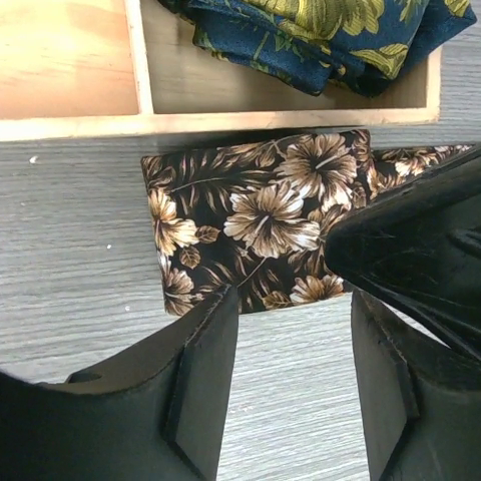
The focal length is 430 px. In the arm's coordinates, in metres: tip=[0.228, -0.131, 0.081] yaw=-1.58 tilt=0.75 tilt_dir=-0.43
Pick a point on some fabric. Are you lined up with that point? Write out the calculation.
Fabric: at (249, 200)
Where the gripper would land if lowered straight down: (287, 290)
Gap right in the picture ≈ -0.012 m
Gap up in the picture ≈ 0.032 m
Picture right, in the arm's axes = (cos(yaw), sin(yaw)) = (cos(-1.58), sin(-1.58)) = (-0.009, -1.000)
Picture up, in the arm's axes = (-sin(yaw), cos(yaw)) = (1.000, -0.009)
Move = gap right · picture right + gap up · picture up = -0.012 · (-0.009, -1.000) + 0.032 · (1.000, -0.009) = (0.032, 0.012) m
Goal = tip + move = (0.228, -0.131) + (0.032, 0.012) = (0.260, -0.119) m
Distance to move = √(0.032² + 0.012²) = 0.034 m
Lined up (within 0.02 m)? 0.034 ≥ 0.02, so no
